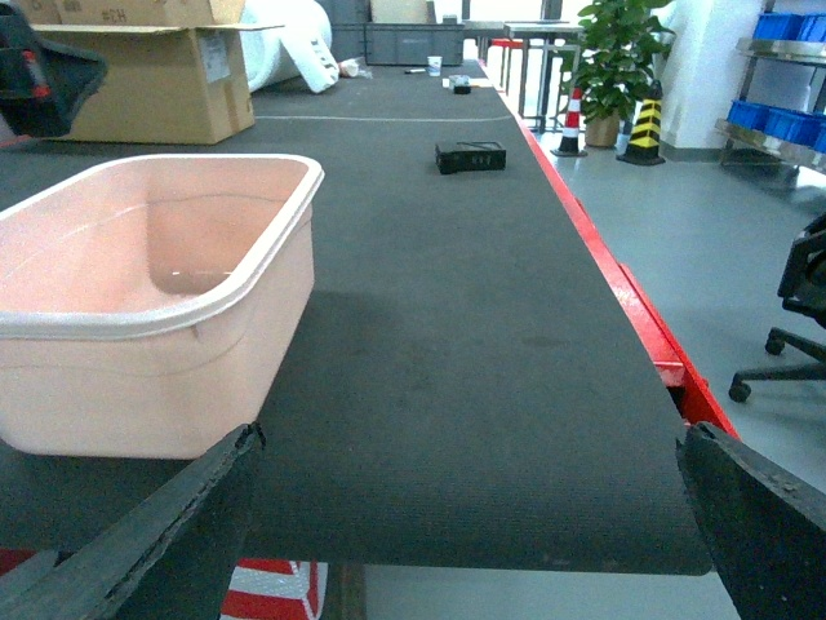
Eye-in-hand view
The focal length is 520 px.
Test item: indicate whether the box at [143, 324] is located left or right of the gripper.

left

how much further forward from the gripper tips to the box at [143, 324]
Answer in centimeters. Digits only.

15.8

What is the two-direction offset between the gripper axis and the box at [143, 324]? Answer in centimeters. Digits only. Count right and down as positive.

-15.9, 6.8

